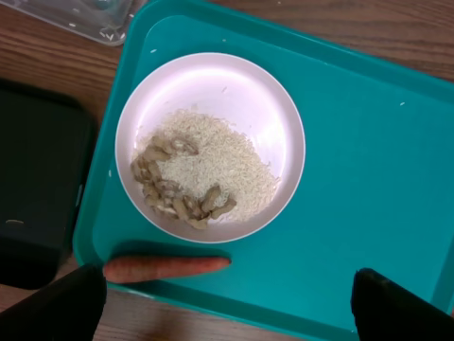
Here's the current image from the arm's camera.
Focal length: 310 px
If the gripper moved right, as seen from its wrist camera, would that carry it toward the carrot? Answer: no
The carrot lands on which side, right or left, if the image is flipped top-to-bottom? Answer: left
